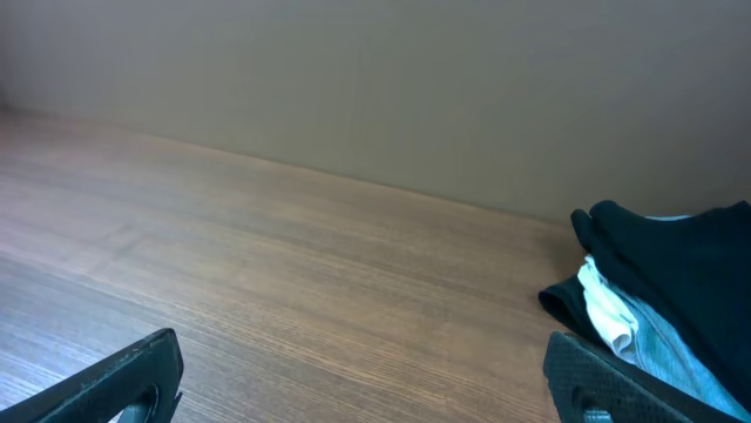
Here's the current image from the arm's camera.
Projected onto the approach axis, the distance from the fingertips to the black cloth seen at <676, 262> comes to 26 cm.
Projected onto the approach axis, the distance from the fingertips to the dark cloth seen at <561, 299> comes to 25 cm.
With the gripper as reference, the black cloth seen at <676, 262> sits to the right.
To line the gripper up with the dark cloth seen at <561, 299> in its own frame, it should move 20 cm to the right and 18 cm down.
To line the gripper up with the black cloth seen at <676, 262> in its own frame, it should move 31 cm to the right and 14 cm down.
